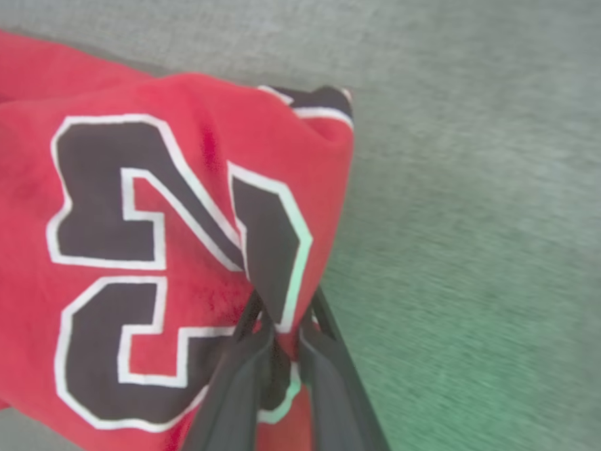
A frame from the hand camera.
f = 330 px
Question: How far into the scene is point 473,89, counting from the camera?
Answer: Estimated at 0.103 metres.

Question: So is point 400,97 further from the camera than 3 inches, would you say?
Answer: yes

